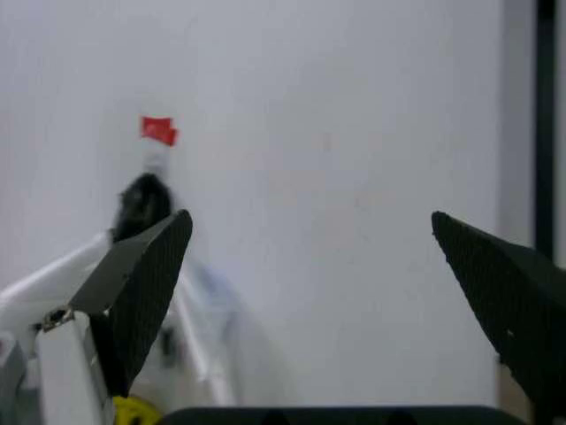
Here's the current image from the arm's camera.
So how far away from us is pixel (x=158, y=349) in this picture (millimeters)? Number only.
386
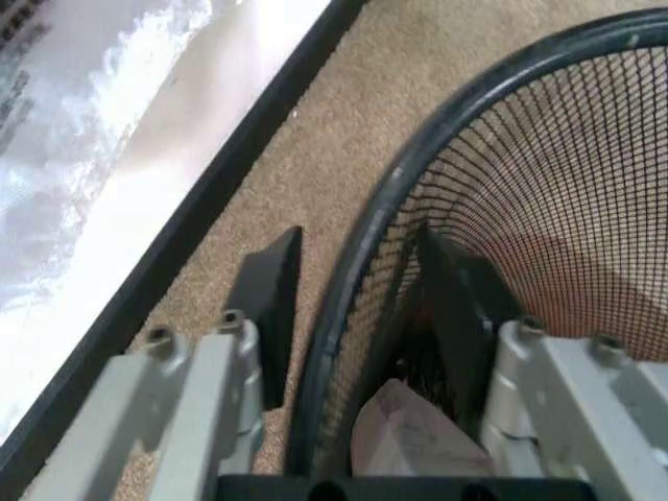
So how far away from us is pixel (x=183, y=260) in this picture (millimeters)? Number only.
347
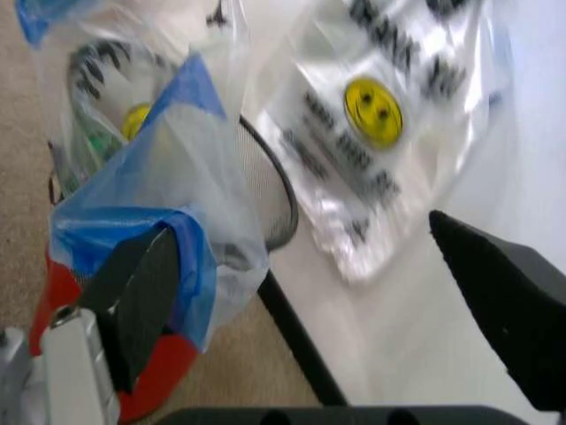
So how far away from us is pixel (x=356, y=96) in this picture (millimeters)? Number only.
483
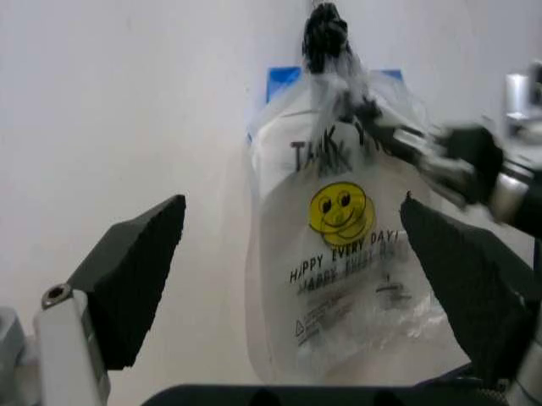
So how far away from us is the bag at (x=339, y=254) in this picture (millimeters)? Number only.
442
